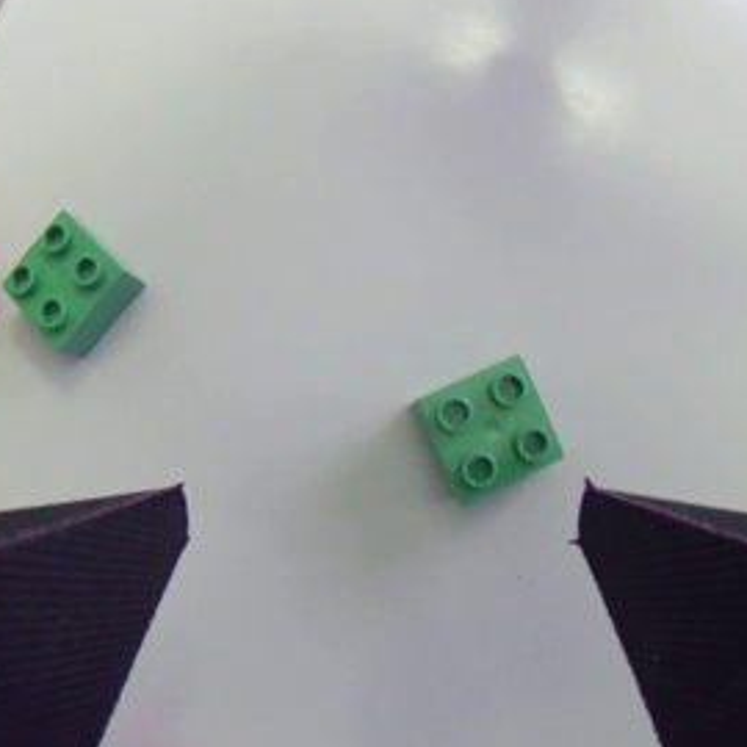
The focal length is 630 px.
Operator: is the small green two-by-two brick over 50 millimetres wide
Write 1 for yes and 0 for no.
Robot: 0
